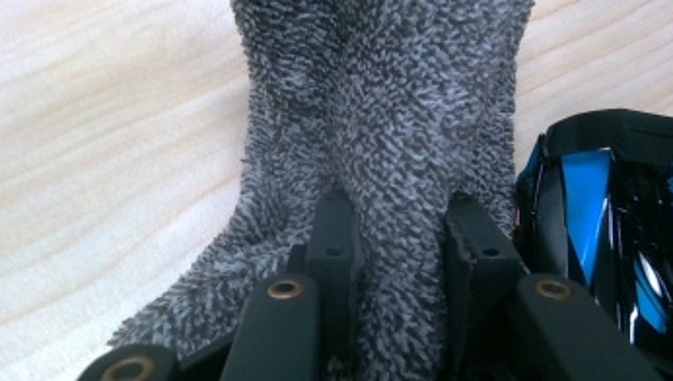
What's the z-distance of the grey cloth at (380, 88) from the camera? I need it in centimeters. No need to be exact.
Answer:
~8 cm
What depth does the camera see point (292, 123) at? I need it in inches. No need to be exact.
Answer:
~4 in
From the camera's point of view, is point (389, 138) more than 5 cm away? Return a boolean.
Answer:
true
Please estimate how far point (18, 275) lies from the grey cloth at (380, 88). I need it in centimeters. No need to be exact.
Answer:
~11 cm
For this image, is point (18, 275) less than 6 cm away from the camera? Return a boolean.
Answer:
false
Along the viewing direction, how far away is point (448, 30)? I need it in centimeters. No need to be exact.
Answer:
~8 cm
